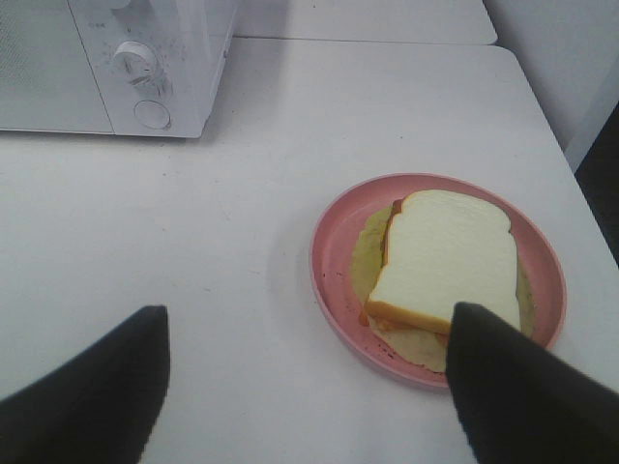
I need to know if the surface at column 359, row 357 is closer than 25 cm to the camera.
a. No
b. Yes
a.
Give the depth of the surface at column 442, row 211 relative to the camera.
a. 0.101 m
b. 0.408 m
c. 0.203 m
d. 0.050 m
b.
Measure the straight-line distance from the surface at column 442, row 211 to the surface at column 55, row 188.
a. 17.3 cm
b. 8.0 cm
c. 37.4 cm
c.
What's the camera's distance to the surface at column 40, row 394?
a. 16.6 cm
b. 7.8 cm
b.
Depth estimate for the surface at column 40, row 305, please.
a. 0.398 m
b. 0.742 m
a.
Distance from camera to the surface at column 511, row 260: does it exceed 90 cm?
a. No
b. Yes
a.
